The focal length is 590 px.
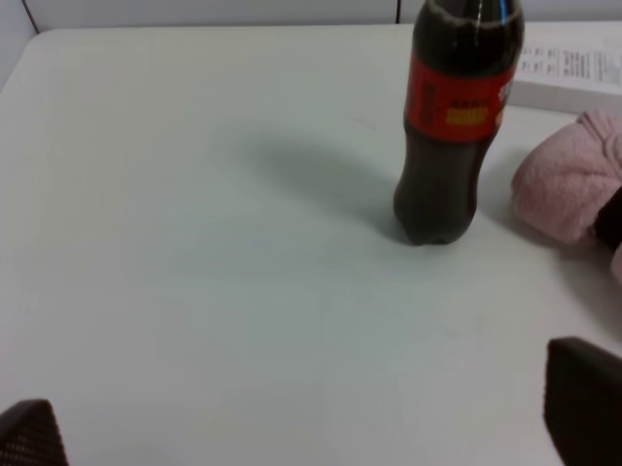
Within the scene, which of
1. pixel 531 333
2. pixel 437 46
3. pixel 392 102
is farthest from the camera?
pixel 392 102

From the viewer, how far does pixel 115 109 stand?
56.7 cm

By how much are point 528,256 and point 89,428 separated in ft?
1.04

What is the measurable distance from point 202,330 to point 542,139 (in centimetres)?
33.4

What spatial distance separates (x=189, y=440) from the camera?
1.151ft

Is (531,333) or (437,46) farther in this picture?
(531,333)

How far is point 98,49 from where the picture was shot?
63.7 cm

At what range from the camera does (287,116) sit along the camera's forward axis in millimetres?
554

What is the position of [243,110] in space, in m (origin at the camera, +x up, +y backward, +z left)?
(0.114, -0.562, 0.063)

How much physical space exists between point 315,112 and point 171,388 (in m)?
0.29

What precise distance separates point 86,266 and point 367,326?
21.3cm

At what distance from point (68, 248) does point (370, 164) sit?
25.2 centimetres

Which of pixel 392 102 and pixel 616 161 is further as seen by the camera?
pixel 392 102

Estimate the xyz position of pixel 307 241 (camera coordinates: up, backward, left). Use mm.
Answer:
(-9, -451, 2)

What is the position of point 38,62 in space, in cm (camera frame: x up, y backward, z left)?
(17.5, -62.3, 28.3)

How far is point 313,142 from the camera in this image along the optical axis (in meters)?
0.53

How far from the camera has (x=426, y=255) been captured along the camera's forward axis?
1.437 ft

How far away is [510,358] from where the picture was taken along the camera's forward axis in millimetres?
380

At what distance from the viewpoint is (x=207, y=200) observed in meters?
0.48

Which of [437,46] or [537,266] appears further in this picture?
[537,266]

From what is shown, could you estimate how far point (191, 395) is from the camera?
1.212 ft

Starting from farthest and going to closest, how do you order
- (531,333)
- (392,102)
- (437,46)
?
(392,102) → (531,333) → (437,46)

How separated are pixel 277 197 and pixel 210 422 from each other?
193 millimetres
